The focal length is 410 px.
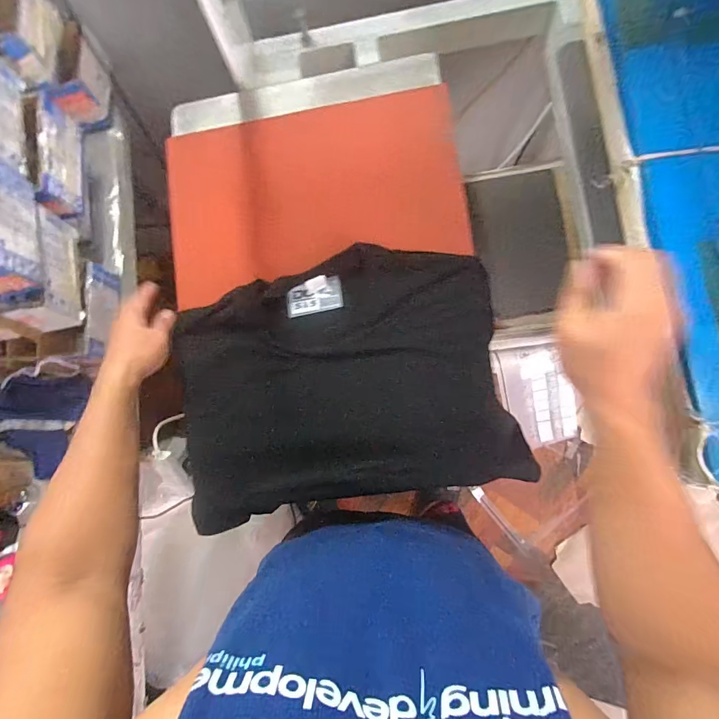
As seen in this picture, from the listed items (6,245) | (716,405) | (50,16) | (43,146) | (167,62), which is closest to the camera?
(716,405)

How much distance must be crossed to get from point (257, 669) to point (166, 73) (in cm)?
105.4

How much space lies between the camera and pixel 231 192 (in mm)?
590

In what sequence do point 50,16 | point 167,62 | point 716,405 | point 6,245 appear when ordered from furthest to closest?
1. point 167,62
2. point 50,16
3. point 6,245
4. point 716,405

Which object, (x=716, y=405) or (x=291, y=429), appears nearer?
(x=716, y=405)

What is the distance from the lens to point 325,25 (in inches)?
29.85

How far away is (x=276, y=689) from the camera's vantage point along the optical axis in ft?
0.657

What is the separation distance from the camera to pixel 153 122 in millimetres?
887

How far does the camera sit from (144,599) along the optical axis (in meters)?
0.878

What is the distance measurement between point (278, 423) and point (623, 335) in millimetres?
402

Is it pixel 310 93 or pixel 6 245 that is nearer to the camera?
pixel 6 245

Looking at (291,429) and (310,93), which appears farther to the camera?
(310,93)

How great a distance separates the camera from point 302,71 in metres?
0.769

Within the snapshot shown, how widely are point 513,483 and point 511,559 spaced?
244 mm

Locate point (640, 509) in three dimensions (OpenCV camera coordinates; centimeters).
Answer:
(21.8, 11.8, 31.3)

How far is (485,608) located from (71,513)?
0.360 meters

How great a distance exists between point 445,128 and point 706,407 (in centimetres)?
47.0

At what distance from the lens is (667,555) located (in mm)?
301

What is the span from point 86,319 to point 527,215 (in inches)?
27.69

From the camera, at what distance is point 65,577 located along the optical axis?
300 millimetres

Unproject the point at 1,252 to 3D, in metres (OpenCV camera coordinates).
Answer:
(-0.434, -0.126, 0.489)

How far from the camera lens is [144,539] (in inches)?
35.06

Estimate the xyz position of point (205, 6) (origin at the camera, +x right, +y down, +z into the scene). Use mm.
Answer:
(-199, -448, 552)
